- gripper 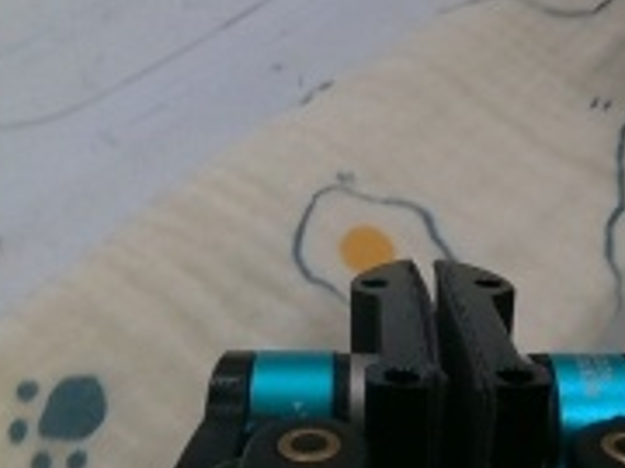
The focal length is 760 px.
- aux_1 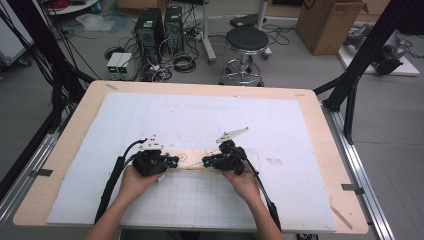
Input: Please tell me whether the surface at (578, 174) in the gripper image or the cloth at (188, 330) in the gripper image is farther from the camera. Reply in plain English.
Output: Given the surface at (578, 174) in the gripper image and the cloth at (188, 330) in the gripper image, the farther one from the lens is the surface at (578, 174) in the gripper image.
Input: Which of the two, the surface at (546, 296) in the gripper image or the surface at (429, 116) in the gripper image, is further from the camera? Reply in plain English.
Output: For the surface at (546, 296) in the gripper image versus the surface at (429, 116) in the gripper image, the deeper object is the surface at (429, 116) in the gripper image.
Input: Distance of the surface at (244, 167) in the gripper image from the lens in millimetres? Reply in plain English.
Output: The surface at (244, 167) in the gripper image is at a depth of 123 millimetres.
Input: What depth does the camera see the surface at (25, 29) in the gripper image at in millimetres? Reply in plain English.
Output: The distance between the lens and the surface at (25, 29) in the gripper image is 182 millimetres.
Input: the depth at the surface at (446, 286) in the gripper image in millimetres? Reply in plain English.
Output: From where the picture was taken, the surface at (446, 286) in the gripper image is about 94 millimetres away.
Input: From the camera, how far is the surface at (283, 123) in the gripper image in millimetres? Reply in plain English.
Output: The depth of the surface at (283, 123) in the gripper image is 135 millimetres.
